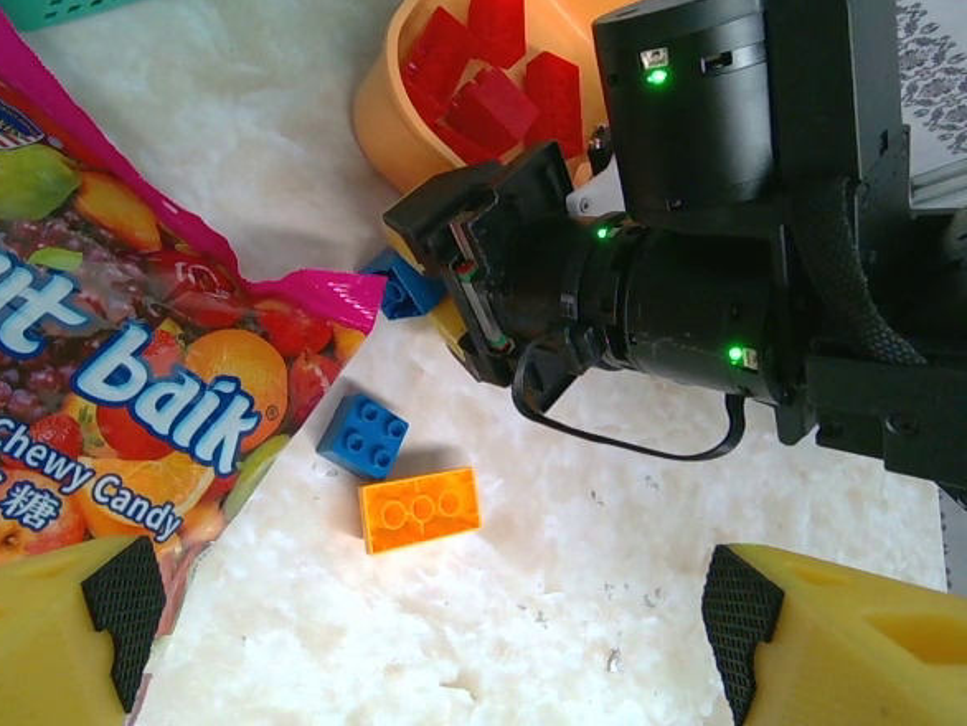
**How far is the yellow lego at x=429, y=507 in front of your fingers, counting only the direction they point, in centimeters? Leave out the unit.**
18.0

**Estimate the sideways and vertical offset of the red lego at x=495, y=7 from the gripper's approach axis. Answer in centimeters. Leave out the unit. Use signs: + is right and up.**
3.9, 7.9

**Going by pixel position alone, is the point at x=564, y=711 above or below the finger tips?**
below

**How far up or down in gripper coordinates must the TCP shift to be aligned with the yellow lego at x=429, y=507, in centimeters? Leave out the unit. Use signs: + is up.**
-14.3

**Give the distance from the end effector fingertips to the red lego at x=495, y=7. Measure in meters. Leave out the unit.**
0.397

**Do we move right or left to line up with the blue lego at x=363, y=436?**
left

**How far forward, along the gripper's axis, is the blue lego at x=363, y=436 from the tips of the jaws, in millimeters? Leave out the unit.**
186

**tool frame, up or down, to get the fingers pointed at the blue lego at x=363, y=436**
down

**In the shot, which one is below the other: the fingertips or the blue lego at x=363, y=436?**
the fingertips

